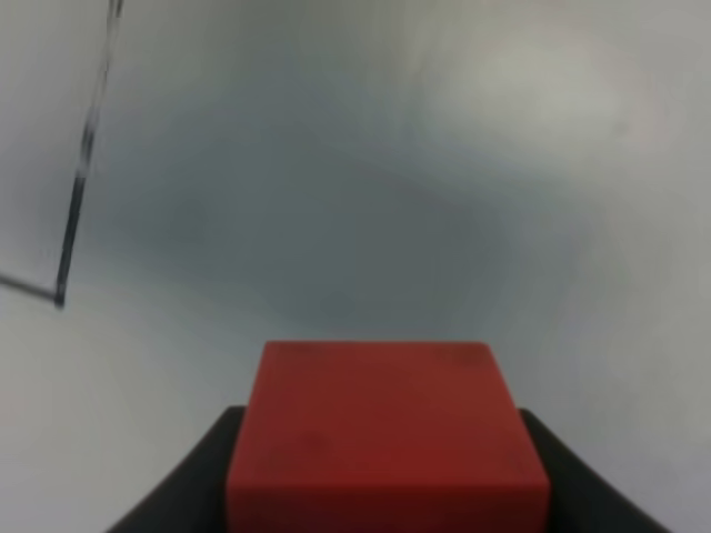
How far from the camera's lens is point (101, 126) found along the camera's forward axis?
158 millimetres

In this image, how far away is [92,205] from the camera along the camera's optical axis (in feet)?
0.544

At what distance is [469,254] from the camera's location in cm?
16.1

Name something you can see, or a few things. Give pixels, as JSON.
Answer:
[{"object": "red block", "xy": [388, 426]}]

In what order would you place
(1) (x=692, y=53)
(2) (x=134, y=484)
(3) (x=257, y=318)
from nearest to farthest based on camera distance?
(1) (x=692, y=53) → (3) (x=257, y=318) → (2) (x=134, y=484)

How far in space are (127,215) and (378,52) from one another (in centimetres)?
7.2

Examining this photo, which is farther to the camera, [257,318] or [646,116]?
[257,318]

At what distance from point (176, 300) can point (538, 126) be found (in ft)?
0.320

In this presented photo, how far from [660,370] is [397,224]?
75 mm

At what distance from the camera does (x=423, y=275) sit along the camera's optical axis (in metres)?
0.164

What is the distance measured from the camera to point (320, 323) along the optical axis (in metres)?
0.172

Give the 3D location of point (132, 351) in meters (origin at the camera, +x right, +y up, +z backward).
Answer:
(-0.059, -0.023, -0.180)

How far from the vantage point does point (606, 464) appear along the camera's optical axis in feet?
0.590

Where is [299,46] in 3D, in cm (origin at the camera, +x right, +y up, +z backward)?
(-1.2, 4.7, -14.7)

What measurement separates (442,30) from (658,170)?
5.7 centimetres

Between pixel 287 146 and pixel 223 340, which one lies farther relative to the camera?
pixel 223 340

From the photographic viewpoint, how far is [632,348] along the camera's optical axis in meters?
0.166

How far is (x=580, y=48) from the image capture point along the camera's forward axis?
0.143 metres
